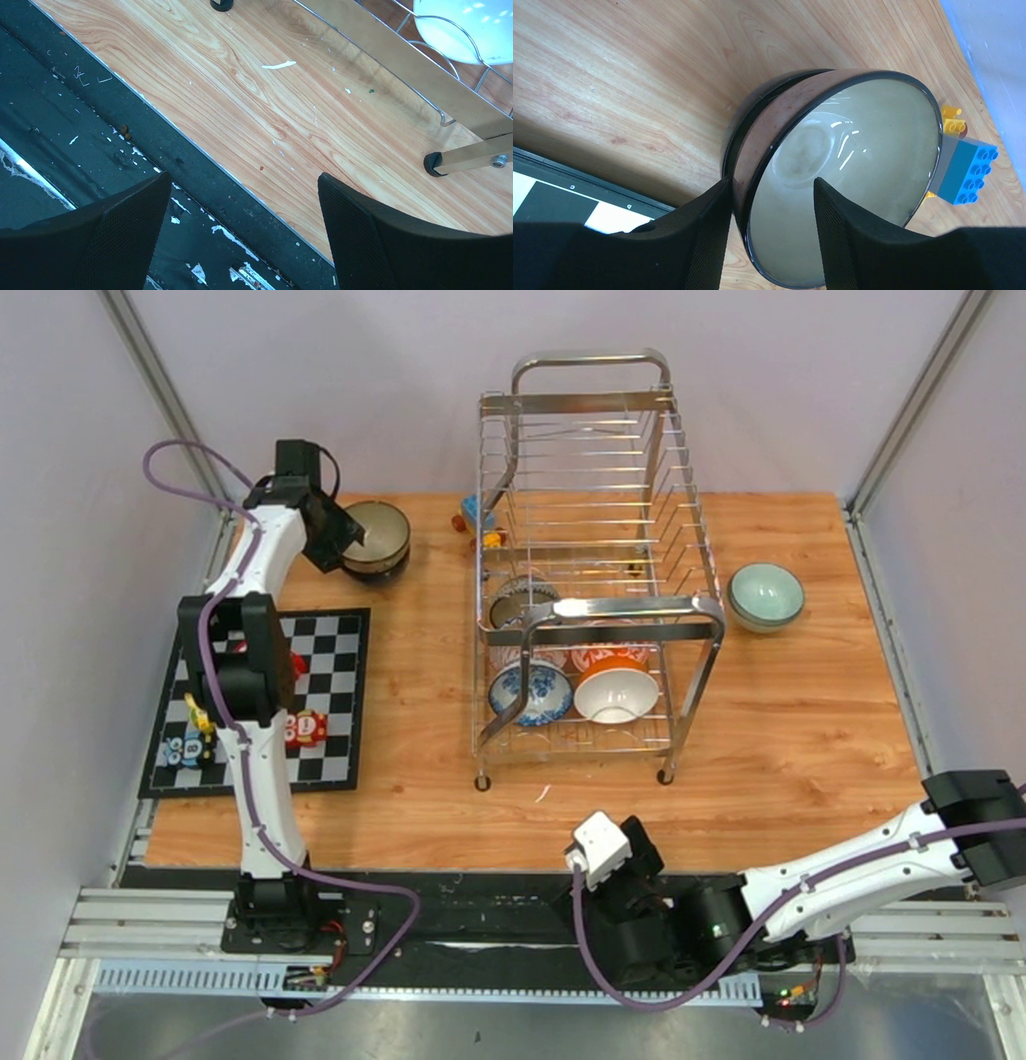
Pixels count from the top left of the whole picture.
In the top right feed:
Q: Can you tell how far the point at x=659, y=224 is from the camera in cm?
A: It's roughly 7.8 cm from the lens.
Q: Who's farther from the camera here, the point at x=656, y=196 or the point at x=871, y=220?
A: The point at x=656, y=196 is further.
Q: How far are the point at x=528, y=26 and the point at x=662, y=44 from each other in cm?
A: Approximately 6.8 cm.
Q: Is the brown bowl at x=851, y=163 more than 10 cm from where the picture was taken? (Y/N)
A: Y
